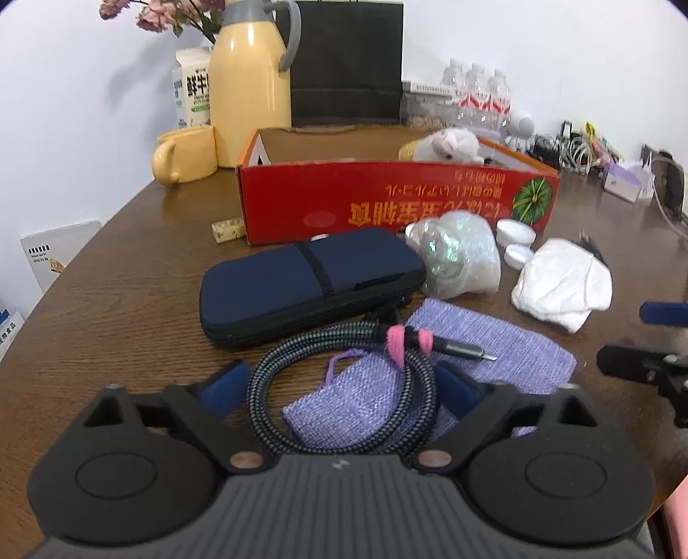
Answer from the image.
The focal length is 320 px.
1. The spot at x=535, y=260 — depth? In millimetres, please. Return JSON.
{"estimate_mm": 232}
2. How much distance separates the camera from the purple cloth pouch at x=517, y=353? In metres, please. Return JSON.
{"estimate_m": 0.157}
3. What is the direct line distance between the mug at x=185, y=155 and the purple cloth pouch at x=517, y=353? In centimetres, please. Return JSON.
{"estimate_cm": 48.5}
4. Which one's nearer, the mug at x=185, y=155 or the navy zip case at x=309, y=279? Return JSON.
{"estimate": "navy zip case"}
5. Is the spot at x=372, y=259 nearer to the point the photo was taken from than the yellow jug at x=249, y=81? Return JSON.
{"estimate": true}
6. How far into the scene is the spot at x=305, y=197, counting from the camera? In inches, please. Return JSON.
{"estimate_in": 9.8}
